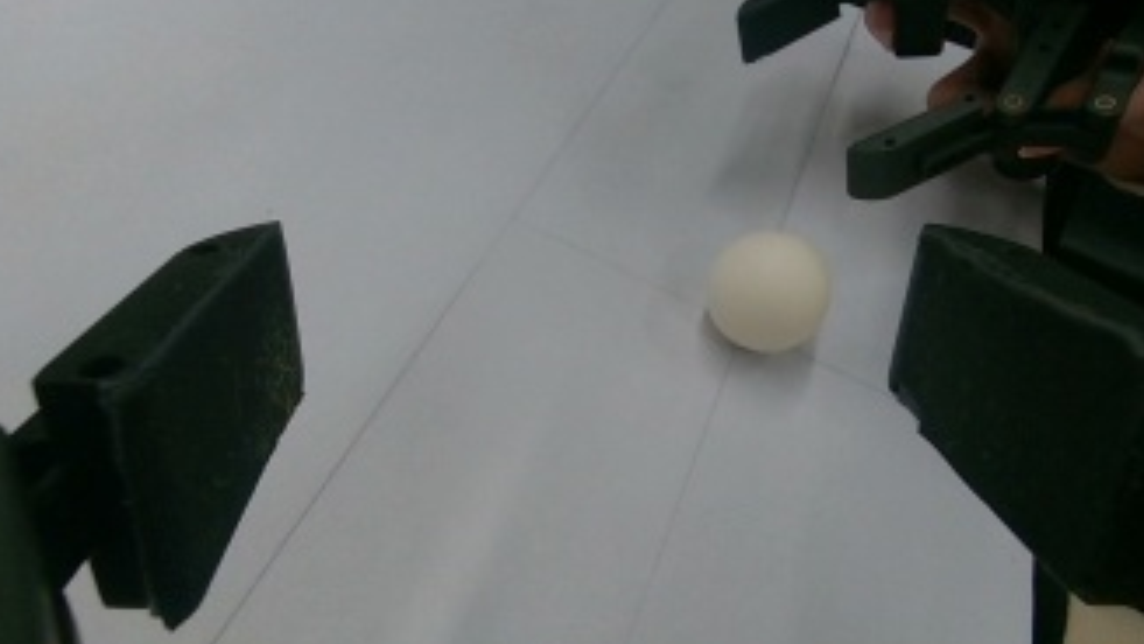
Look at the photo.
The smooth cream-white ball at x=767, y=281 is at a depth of 238mm.
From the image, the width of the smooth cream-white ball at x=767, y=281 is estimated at 37mm.
